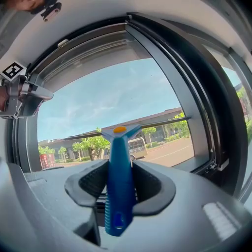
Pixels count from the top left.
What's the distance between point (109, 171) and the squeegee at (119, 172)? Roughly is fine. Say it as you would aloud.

thirteen millimetres

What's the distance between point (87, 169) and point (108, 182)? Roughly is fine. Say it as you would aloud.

thirty-two millimetres

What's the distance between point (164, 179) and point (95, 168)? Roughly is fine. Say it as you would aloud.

sixty-four millimetres

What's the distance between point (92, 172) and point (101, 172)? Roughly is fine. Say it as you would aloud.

sixteen millimetres

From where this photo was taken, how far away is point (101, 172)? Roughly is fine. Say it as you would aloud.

seventy-three millimetres

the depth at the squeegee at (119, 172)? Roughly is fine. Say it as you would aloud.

eighty millimetres

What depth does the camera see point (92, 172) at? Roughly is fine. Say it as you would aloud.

sixty millimetres

